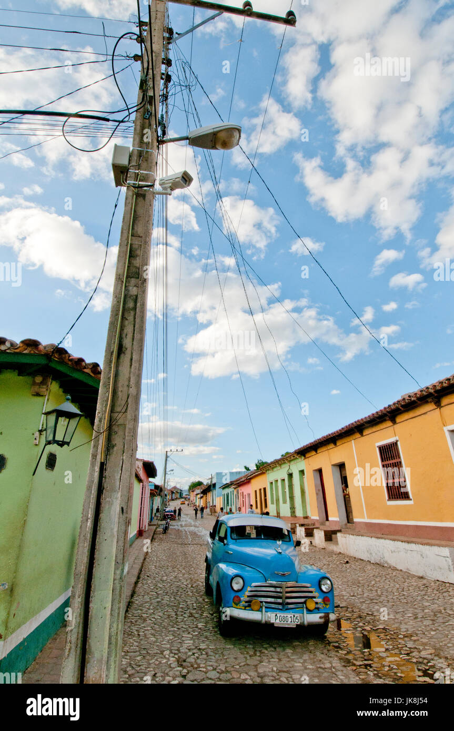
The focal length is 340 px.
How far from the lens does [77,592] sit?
2098 mm

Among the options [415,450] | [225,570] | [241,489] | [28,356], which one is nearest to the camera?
[28,356]

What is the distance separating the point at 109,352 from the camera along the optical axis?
2.73m

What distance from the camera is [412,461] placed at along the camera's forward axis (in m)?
8.72

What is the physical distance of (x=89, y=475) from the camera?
2.35m

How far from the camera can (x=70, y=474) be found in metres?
5.14

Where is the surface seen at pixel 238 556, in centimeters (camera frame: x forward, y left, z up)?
(496, -16, -275)

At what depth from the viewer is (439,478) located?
25.5 ft

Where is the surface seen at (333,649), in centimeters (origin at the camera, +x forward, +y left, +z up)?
(412, -128, -340)

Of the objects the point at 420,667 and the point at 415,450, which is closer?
the point at 420,667

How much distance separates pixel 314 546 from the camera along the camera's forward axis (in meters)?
13.0

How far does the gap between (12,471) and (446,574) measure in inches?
310

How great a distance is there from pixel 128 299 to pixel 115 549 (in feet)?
6.25

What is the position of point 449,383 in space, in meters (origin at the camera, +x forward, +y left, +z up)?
(7.19, -4.64, -0.37)

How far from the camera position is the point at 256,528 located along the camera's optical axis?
586 centimetres

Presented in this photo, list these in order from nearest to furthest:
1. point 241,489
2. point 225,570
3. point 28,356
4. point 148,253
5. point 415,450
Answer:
point 148,253 < point 28,356 < point 225,570 < point 415,450 < point 241,489

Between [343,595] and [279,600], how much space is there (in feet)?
9.93

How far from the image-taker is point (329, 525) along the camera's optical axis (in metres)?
13.6

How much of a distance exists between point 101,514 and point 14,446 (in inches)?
80.8

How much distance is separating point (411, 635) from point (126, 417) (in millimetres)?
4806

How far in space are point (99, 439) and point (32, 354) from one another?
6.35 ft

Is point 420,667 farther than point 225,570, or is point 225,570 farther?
point 225,570
